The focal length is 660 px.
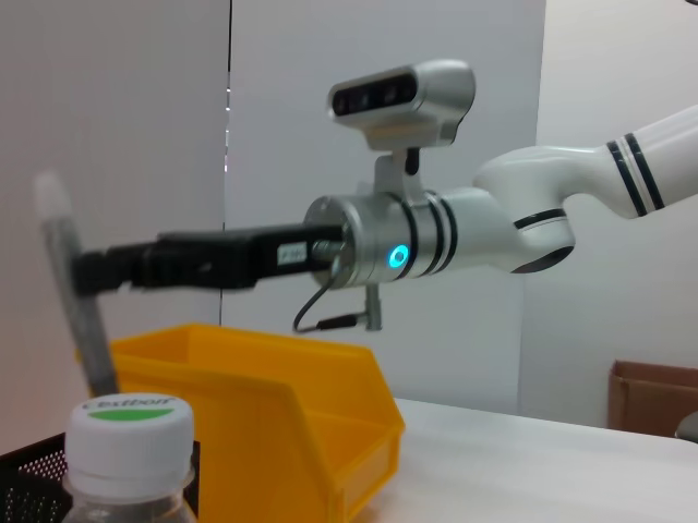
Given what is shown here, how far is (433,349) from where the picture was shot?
0.860 metres

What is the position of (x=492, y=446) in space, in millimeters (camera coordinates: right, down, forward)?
(154, 186, 683)

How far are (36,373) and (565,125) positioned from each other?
2.397m

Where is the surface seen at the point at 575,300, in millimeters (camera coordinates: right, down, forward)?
(958, 146, 2743)

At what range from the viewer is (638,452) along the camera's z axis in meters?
0.684

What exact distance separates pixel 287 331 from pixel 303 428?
1.579 feet

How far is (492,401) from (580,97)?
2043 mm

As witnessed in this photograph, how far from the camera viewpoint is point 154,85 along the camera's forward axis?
0.731 m

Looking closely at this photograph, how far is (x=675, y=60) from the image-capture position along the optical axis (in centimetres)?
246.8

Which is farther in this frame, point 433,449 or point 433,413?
point 433,413

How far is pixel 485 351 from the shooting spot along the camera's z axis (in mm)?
844

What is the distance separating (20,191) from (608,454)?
1.978ft

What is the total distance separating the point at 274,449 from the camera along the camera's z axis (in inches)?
17.28

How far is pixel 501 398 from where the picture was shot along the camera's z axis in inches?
33.13

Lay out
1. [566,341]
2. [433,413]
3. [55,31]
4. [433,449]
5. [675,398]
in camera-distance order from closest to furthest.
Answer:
[55,31], [433,449], [433,413], [675,398], [566,341]

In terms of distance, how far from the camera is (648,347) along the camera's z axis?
2669 mm

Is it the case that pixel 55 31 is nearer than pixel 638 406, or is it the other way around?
pixel 55 31
